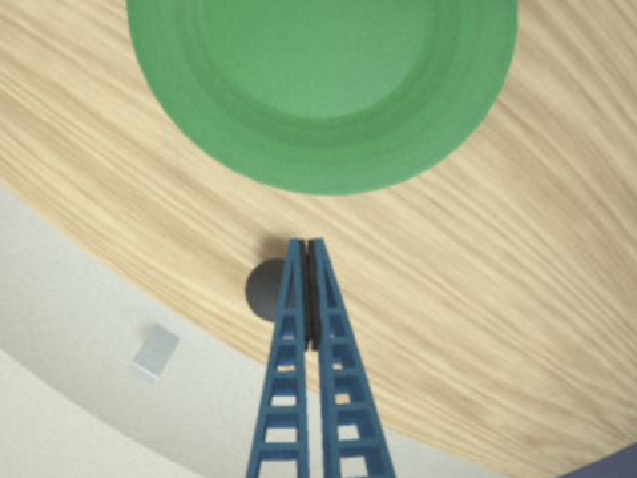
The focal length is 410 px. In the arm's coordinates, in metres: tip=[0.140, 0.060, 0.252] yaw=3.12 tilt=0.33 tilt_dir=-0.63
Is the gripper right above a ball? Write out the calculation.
Ball: at (266, 289)
Spot straight below the gripper: (354, 91)
Gap right in the image ≈ -0.051 m
Gap up in the image ≈ -0.153 m
Image right, in the arm's axes = (cos(yaw), sin(yaw)) = (cos(3.12), sin(3.12)) = (-1.000, 0.022)
Image up, in the arm's axes = (-sin(yaw), cos(yaw)) = (-0.022, -1.000)
Move = gap right * image right + gap up * image up = -0.051 * (-1.000, 0.022) + (-0.153) * (-0.022, -1.000) = (0.054, 0.152) m
Target = tip + move = (0.140, 0.060) + (0.054, 0.152) = (0.194, 0.212) m
Length of the move = sqrt(0.054^2 + 0.152^2) = 0.161 m
Lined up (within 0.02 m)? 0.161 >= 0.02, so no
